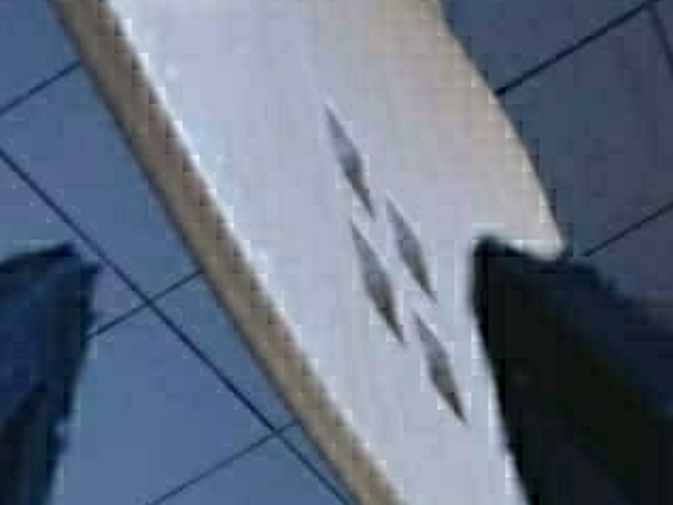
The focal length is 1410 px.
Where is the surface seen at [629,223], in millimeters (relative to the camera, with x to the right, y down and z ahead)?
(305, -30, 1475)

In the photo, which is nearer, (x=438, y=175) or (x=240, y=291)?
(x=240, y=291)

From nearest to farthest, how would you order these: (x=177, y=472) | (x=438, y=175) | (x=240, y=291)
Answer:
(x=240, y=291) → (x=438, y=175) → (x=177, y=472)

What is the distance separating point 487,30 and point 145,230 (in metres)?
0.358

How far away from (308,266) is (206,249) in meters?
0.040

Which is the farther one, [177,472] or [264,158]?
[177,472]

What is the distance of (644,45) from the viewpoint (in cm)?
130.0

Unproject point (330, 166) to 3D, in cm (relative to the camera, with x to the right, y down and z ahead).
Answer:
(-0.1, -1.8, 29.4)

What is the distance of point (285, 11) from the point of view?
1.019ft

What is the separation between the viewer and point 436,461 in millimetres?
282

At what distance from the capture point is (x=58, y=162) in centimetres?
120.9

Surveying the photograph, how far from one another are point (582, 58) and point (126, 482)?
670 millimetres

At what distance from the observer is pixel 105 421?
145.7 cm

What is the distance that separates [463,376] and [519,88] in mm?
979

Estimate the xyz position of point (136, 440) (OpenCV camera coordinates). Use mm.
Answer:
(-211, 199, 1492)

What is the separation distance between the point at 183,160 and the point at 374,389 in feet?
0.247

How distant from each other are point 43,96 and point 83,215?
139 mm

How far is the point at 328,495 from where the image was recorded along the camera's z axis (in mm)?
1648

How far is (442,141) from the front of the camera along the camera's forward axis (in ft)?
1.507

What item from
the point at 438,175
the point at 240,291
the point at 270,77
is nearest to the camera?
the point at 240,291

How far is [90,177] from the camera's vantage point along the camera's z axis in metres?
1.230

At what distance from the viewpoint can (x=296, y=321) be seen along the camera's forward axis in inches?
8.56
